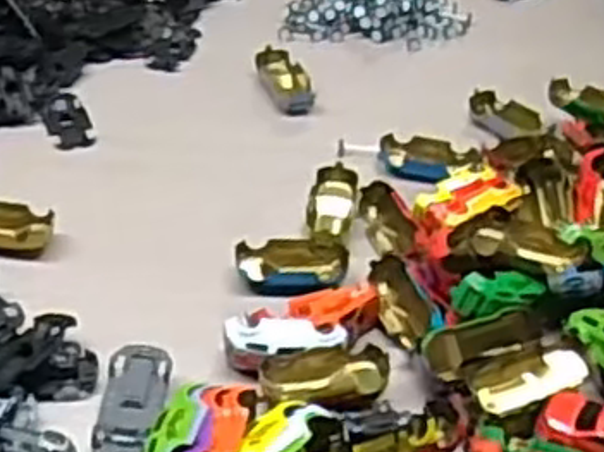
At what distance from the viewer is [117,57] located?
78.8 centimetres

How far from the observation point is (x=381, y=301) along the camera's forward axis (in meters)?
0.60

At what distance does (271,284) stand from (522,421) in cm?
15.9

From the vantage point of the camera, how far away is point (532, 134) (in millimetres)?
734

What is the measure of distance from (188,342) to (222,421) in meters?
0.08

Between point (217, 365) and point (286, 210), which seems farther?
point (286, 210)

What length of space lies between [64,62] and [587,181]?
0.37 metres

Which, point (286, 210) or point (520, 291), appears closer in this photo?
point (520, 291)

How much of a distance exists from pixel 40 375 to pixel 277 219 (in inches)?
7.48

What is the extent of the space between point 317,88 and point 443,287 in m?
0.25

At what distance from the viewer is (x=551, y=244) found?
0.60 meters

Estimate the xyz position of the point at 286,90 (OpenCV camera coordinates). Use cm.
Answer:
(-1.1, -9.7, 75.7)

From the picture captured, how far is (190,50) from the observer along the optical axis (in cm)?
80.9

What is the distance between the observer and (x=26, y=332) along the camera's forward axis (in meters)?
0.55

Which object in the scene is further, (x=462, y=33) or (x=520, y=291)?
(x=462, y=33)

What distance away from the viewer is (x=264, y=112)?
757 mm

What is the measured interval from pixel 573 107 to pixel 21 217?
1.233 ft

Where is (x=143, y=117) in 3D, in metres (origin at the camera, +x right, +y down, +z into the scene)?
(-0.109, -0.075, 0.735)

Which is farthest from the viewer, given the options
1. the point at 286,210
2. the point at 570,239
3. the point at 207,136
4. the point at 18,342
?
the point at 207,136

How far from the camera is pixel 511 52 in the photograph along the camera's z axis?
847mm

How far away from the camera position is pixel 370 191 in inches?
26.19

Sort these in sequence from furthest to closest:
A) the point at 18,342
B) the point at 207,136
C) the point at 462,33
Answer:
the point at 462,33 → the point at 207,136 → the point at 18,342

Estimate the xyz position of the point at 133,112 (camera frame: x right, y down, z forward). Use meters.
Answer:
(-0.117, -0.079, 0.739)
